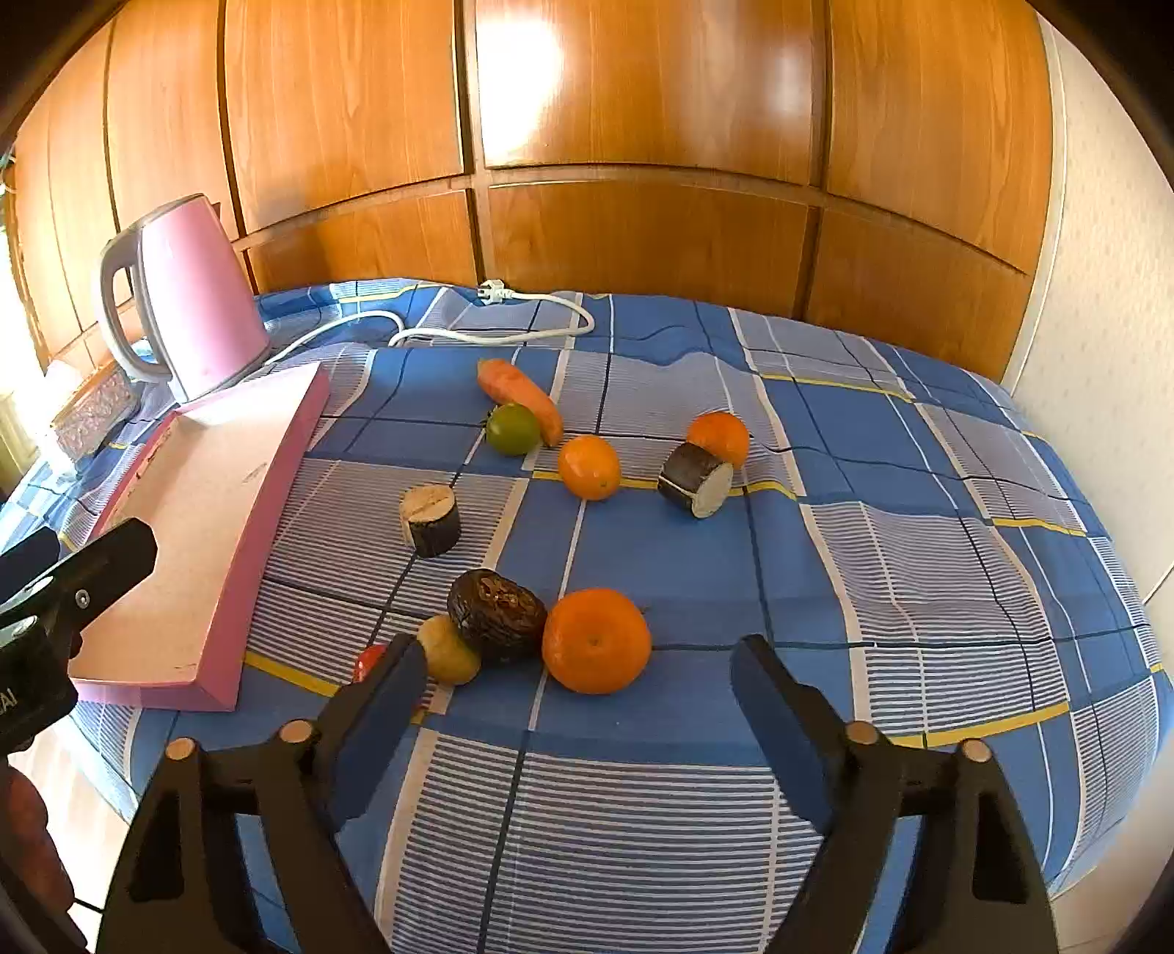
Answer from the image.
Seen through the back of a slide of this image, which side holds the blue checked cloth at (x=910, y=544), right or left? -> left
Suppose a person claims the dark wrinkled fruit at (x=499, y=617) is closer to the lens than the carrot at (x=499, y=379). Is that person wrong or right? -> right
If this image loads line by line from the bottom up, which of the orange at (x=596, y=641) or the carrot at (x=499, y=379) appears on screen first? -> the orange
